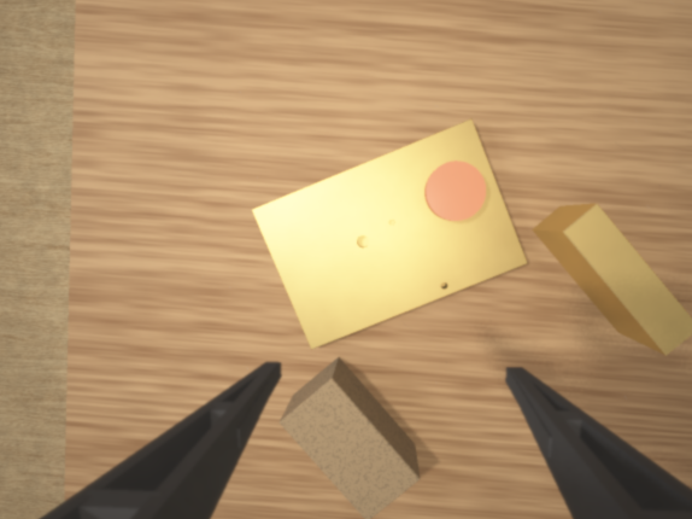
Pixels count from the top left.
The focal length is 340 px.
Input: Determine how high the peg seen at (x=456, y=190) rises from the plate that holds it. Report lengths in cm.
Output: 1.4 cm
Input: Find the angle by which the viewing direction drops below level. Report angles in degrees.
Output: 81 deg
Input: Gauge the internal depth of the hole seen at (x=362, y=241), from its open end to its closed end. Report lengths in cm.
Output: 1.0 cm
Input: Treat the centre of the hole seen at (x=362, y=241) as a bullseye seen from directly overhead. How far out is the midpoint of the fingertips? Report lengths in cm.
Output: 3.3 cm
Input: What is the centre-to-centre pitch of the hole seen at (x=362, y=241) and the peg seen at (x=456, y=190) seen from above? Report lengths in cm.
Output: 9.4 cm
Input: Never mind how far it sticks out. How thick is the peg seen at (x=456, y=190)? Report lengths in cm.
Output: 5.2 cm
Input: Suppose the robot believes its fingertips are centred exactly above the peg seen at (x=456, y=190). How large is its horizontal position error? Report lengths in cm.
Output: 9.4 cm
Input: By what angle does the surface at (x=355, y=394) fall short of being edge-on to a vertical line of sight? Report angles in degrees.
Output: 1 deg
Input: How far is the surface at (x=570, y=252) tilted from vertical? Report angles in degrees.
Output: 0 deg
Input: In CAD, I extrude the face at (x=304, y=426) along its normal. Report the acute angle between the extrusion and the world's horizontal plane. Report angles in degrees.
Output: 90 deg
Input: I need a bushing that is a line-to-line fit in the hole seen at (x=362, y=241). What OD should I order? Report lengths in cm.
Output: 1.2 cm
